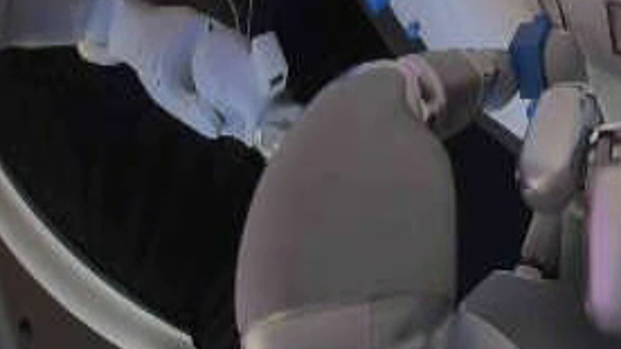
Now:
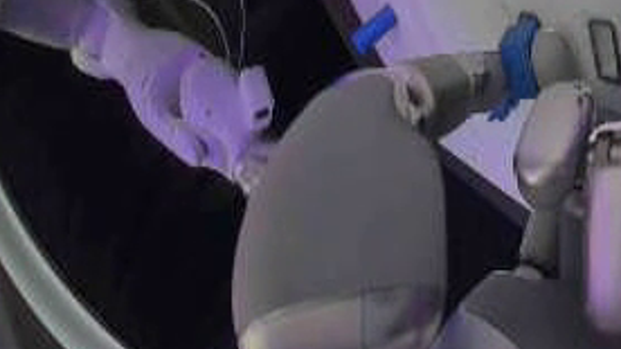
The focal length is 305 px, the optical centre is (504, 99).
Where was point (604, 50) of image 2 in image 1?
[620, 28]
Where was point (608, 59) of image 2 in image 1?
out of view
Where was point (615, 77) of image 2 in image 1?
out of view
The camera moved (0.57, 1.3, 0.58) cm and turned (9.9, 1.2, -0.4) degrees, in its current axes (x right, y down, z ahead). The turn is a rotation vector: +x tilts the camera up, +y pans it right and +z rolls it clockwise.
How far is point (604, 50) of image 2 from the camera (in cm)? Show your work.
In image 1: (620, 28)
Lens distortion: too large to triangulate
Depth ≈ 11.1 cm
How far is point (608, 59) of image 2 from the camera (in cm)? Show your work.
In image 1: out of view, so can't triangulate
Depth ≈ 11.2 cm
